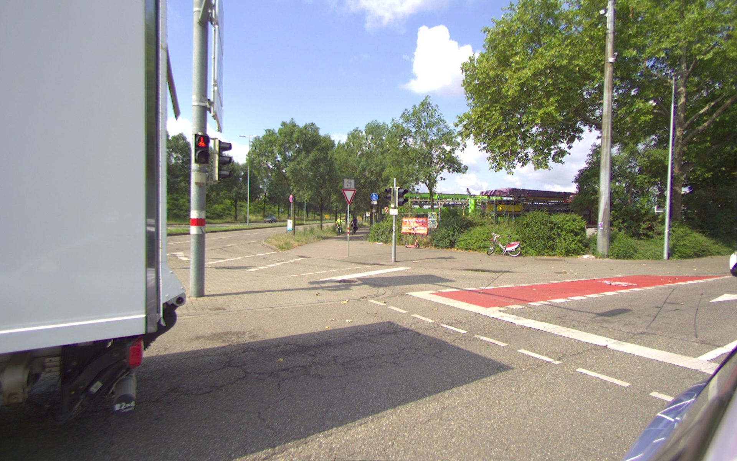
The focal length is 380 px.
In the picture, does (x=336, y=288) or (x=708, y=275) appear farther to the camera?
(x=708, y=275)

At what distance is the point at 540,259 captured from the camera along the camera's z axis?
17050mm

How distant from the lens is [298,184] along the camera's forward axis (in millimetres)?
25956

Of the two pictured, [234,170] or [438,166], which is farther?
[234,170]

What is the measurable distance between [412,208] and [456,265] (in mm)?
10297

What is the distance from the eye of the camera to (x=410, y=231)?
2465 centimetres

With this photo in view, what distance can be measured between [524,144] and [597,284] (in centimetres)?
1200

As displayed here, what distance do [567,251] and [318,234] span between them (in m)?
21.1

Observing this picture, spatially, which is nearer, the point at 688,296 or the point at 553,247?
the point at 688,296

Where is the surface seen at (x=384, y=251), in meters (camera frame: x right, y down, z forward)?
(1.12, 1.32, 20.45)

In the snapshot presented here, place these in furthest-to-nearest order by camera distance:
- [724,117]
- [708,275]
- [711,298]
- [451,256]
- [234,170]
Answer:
[234,170], [724,117], [451,256], [708,275], [711,298]

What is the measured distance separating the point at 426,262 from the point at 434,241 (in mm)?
6246

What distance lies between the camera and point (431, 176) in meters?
19.8

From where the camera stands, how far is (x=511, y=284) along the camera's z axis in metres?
10.6

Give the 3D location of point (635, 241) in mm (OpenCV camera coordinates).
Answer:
(13095, 726, 18370)

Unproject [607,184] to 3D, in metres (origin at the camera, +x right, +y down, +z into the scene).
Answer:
(11.30, -1.84, 17.69)

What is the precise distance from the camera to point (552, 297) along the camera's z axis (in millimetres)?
8473

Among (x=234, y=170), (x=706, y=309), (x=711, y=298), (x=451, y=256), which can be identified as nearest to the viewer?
(x=706, y=309)

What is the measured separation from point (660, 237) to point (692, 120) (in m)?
6.58

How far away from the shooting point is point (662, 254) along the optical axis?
18300mm

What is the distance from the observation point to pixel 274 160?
30.1 m

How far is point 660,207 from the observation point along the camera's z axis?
20580 millimetres

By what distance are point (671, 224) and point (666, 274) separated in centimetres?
643
